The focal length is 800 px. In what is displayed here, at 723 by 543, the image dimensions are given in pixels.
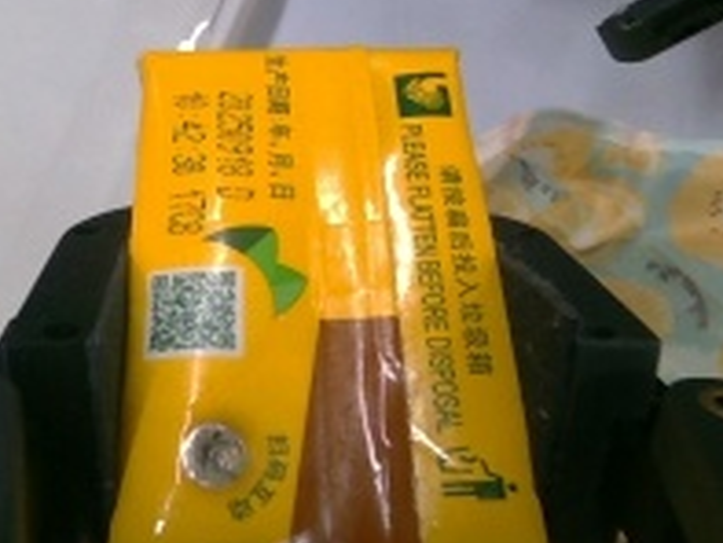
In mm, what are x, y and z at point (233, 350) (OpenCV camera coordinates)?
(-14, 9, 88)

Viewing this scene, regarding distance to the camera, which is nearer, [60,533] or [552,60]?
[60,533]

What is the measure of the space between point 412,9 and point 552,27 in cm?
6.3

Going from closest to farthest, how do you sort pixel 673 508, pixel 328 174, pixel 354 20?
1. pixel 673 508
2. pixel 328 174
3. pixel 354 20

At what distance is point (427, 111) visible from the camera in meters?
0.11

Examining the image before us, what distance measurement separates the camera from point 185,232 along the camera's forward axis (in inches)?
3.68

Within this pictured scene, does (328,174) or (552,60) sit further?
(552,60)

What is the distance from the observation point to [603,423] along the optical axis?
0.09m

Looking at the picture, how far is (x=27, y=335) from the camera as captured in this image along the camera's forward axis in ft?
0.25

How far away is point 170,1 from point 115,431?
0.30 meters

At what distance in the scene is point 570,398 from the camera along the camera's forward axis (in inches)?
3.29

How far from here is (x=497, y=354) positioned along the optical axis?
0.09m

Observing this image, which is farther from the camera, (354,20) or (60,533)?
(354,20)

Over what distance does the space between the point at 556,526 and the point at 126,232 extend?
0.06 m

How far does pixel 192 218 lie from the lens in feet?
0.31

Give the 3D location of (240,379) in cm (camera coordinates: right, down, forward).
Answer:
(-1.3, 1.2, 8.6)

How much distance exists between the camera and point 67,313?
0.08 metres

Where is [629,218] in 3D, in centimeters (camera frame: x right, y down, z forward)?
(8.8, -1.8, 28.2)

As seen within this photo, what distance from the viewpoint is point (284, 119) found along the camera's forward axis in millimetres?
103

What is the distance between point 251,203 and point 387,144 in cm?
1.9

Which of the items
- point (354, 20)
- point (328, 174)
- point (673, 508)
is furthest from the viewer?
point (354, 20)

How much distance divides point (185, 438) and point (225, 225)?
2.6cm
